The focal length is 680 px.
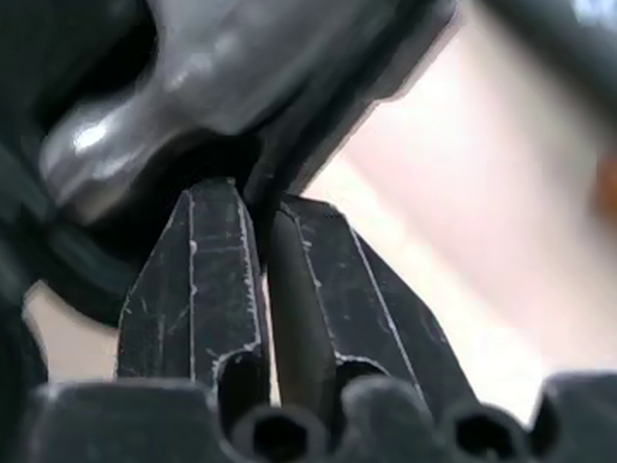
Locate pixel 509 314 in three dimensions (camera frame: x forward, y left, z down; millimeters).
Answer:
(244, -67, 27)

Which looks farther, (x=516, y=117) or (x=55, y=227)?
(x=516, y=117)

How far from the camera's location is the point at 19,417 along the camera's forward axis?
0.426 feet

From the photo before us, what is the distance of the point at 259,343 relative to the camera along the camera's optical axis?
0.221 ft

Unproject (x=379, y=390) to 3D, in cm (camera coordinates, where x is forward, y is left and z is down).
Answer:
(6.7, -0.7, 1.5)

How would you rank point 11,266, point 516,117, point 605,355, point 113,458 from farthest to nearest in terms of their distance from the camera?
point 516,117 > point 605,355 > point 11,266 > point 113,458

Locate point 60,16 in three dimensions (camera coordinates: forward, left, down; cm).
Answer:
(12.3, 4.8, -4.2)

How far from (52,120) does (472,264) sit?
0.536 feet

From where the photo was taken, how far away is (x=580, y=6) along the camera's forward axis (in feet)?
1.175

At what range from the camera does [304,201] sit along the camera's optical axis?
10.9cm

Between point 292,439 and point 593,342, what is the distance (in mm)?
216

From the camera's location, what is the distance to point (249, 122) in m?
0.111

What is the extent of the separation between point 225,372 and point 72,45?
86 mm

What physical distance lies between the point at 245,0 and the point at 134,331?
0.059 m

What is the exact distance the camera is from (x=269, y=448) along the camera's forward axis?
67mm

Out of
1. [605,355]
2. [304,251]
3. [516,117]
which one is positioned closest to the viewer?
[304,251]

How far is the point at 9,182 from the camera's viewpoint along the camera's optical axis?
5.32 inches

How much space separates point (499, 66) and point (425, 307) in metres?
0.303

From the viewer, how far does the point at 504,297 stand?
24.8 centimetres

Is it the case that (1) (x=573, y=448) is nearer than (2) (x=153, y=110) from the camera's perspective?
Yes

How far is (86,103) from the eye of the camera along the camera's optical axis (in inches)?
5.05

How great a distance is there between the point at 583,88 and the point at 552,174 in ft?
0.174

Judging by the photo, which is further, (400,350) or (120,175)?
(120,175)
